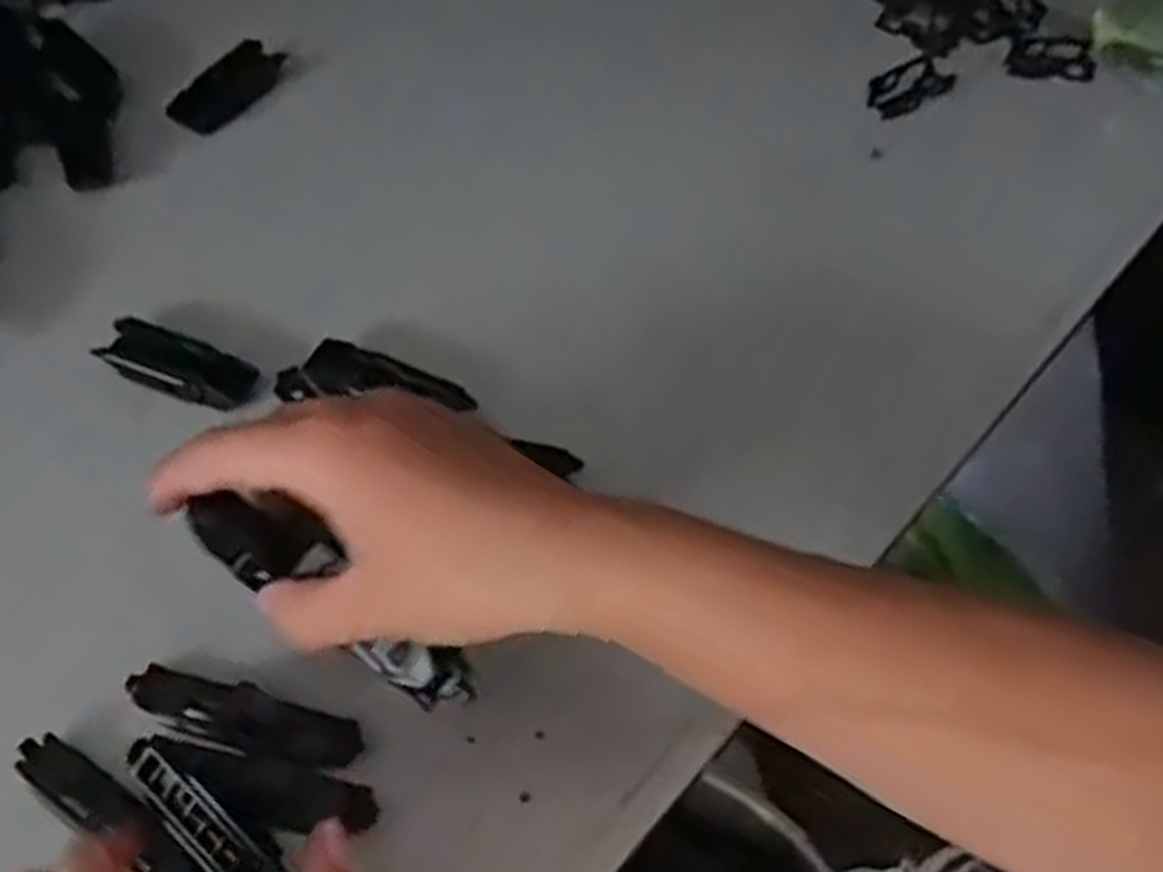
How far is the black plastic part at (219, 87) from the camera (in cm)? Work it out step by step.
Endpoints: (183, 128), (278, 51)
Actual size ≈ 5.8 cm
Apparent size = √((278 - 183)² + (128 - 51)²) = 122 px
Focal length ≈ 1190 px
Distance from the camera = focal length · actual size / apparent size = 1190 · 5.8 / 122 = 56.6 cm
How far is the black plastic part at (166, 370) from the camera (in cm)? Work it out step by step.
Endpoints: (112, 339), (254, 396)
Actual size ≈ 6.1 cm
Apparent size = √((254 - 112)² + (396 - 339)²) = 153 px
Distance from the camera = focal length · actual size / apparent size = 1190 · 6.1 / 153 = 47.4 cm
